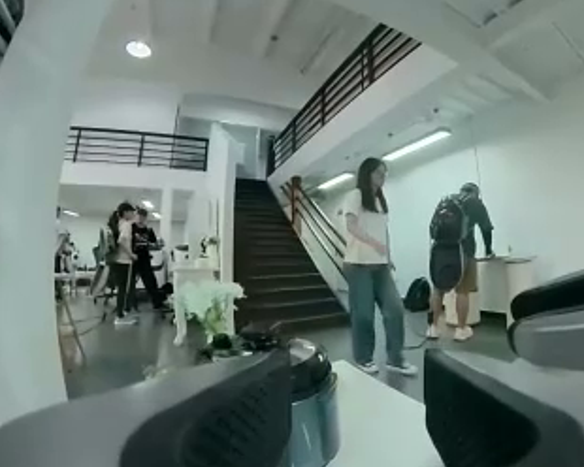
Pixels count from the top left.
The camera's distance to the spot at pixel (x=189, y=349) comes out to 9.0 feet.
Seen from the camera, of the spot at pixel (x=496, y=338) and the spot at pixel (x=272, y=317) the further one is the spot at pixel (x=272, y=317).
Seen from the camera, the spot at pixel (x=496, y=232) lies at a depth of 9.0 feet.
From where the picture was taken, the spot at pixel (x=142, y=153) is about 21.0 feet away.
